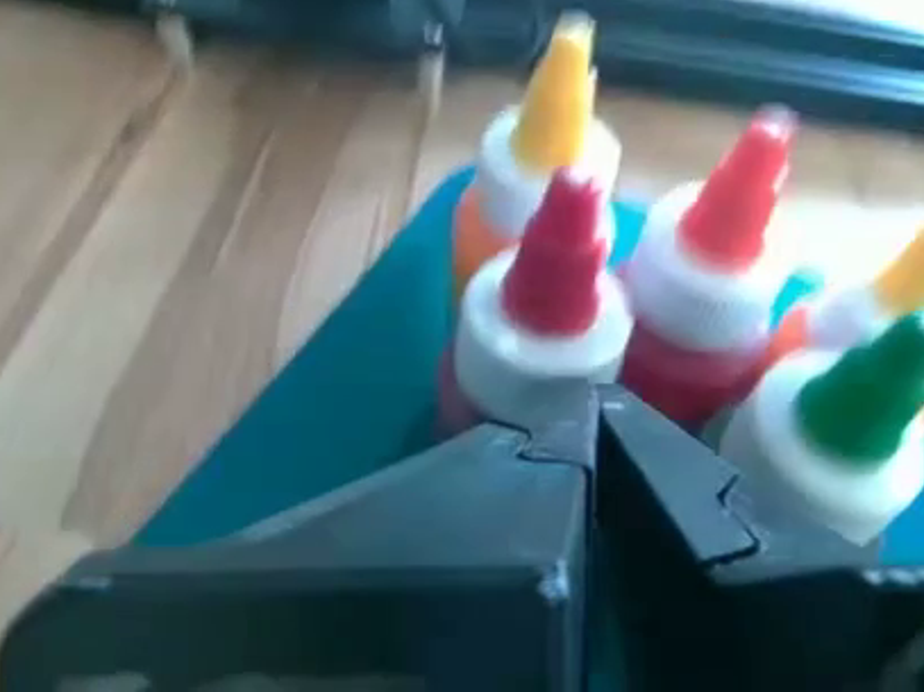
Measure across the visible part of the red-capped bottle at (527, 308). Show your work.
Real span ≈ 2.7 cm
Opposite edges: (466, 291), (628, 336)
Apparent span = √((628 − 466)² + (336 − 291)²) = 168 px
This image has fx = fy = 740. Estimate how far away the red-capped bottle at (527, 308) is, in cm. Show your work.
Distance from the camera = focal length × real span / apparent span = 740 × 2.7 / 168 = 11.9 cm
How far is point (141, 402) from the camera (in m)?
0.20
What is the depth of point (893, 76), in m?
0.35
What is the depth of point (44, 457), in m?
0.19
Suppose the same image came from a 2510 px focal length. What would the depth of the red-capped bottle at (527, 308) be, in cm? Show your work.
Distance from the camera = focal length × real span / apparent span = 2510 × 2.7 / 168 = 40.3 cm
